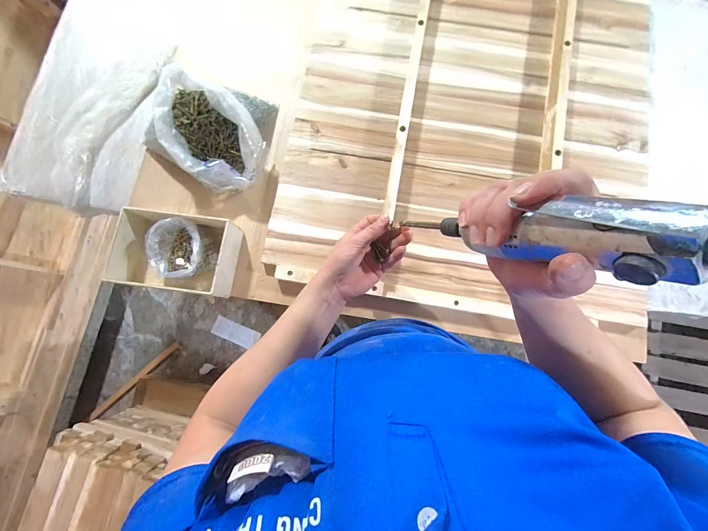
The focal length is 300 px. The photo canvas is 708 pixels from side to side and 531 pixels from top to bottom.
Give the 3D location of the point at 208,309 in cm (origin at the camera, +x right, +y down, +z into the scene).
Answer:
(-64.0, 19.4, 134.0)

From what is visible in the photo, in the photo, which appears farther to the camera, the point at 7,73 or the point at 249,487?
the point at 7,73

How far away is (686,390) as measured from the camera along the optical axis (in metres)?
1.225

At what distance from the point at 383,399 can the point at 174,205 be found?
1.934 feet

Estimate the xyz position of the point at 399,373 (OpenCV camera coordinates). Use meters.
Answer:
(0.037, 0.087, 0.245)

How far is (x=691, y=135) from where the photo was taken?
2.301 feet

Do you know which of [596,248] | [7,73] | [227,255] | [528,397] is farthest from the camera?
[7,73]

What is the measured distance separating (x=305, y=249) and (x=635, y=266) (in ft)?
1.574

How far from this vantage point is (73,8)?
0.782 metres

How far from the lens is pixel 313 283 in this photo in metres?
0.381

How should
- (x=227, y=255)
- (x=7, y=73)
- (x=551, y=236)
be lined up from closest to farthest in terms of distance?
(x=551, y=236), (x=227, y=255), (x=7, y=73)

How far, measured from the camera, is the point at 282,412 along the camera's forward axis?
20.2 centimetres

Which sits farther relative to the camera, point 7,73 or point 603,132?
point 7,73

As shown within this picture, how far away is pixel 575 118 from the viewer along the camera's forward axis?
1.998ft

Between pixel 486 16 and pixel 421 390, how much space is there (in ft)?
2.627

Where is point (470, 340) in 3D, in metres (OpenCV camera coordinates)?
(0.204, 0.130, 0.532)

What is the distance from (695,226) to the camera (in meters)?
0.133

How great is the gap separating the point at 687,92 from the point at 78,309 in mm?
1963

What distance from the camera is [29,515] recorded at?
2.425 ft

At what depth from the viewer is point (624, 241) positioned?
154 millimetres

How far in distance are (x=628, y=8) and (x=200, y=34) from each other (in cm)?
92.8

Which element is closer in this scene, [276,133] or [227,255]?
[227,255]

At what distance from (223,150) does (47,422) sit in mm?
1231
